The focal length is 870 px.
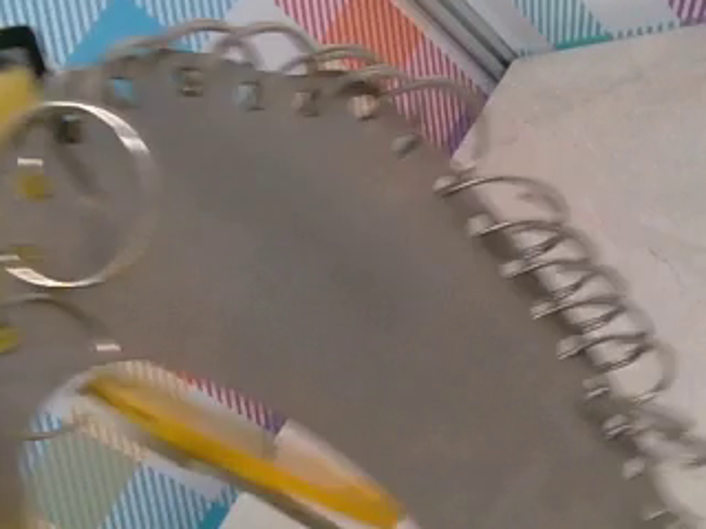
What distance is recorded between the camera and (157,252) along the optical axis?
0.116 meters

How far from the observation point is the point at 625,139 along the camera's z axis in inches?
26.28

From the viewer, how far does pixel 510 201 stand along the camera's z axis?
747mm

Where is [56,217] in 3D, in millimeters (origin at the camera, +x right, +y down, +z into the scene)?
(-40, -6, 120)

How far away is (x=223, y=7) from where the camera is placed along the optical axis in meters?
0.829

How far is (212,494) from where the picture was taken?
2.837 ft

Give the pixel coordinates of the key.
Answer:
(239, 461)

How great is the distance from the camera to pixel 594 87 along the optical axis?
74.8 centimetres

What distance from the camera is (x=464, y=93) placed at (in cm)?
95.3

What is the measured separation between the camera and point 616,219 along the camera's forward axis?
61.7 centimetres

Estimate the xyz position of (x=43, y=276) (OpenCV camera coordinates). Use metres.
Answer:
(-0.041, 0.002, 0.117)
